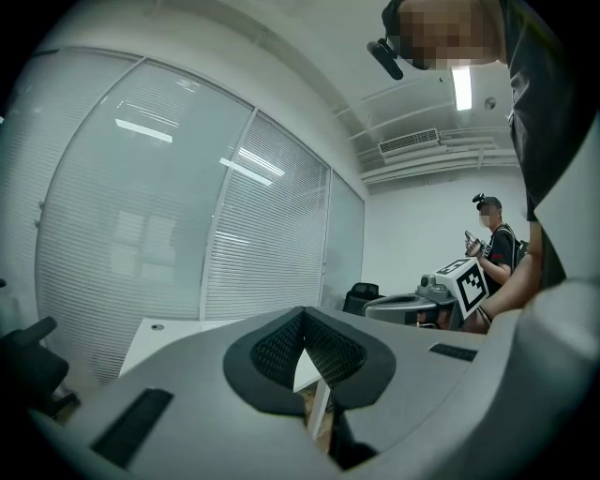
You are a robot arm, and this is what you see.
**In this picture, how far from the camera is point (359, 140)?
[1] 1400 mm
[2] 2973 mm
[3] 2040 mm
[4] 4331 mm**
[3]

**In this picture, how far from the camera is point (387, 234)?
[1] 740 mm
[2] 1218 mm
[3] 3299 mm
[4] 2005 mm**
[4]

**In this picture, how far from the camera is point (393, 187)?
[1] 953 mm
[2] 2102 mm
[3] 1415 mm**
[2]

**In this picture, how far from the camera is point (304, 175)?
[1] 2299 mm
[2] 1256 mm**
[2]

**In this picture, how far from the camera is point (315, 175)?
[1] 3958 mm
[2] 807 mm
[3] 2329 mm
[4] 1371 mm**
[4]

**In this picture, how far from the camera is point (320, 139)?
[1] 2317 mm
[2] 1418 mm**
[2]

